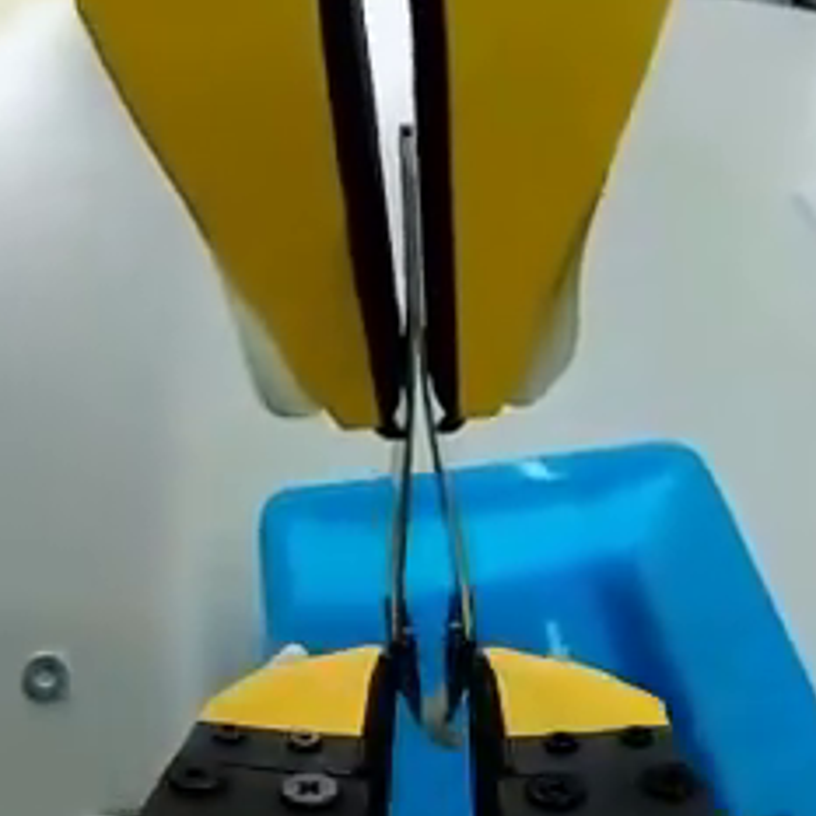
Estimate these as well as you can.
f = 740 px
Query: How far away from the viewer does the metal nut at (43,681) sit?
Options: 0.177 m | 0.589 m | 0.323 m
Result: 0.177 m
